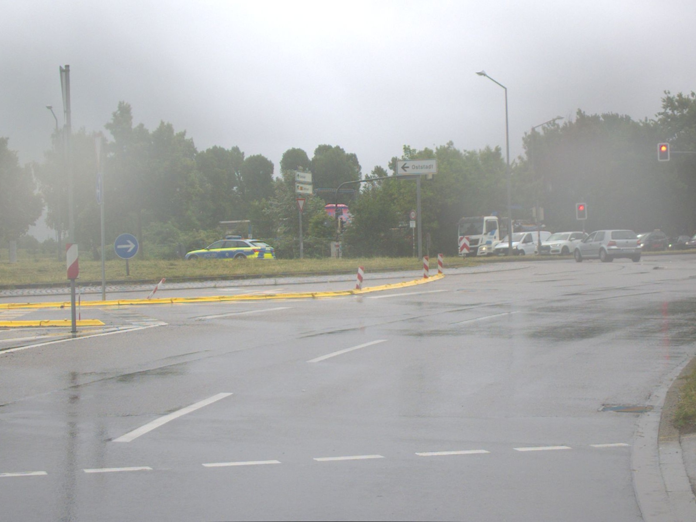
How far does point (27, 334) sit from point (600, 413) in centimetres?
1059

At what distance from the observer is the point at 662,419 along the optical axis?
12111 millimetres

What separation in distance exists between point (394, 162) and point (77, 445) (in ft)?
85.5

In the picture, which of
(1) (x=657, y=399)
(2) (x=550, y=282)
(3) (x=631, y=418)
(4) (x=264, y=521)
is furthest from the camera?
(2) (x=550, y=282)

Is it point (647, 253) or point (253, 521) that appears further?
point (647, 253)

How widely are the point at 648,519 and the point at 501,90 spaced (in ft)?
124

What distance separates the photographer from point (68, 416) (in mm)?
20671

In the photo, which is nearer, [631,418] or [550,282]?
[631,418]

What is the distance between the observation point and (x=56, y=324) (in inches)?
864

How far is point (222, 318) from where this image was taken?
2328 cm

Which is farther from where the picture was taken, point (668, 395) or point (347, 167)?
point (347, 167)

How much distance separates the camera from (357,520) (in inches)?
306

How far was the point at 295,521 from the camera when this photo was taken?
7784 mm

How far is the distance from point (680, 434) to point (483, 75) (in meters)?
35.0

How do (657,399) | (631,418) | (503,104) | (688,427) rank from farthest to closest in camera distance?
1. (503,104)
2. (657,399)
3. (631,418)
4. (688,427)

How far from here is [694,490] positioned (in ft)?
28.7

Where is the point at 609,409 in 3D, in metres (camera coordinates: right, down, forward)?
(2.22, 1.25, 12.69)

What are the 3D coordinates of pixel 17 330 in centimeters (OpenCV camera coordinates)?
(-474, 98, 2128)

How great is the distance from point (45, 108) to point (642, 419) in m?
11.4

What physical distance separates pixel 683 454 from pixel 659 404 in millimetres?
2701

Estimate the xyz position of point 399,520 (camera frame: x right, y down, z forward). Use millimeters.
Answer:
(265, 1338, 7730)

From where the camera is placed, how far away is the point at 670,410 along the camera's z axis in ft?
41.8

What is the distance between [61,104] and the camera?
20689 millimetres
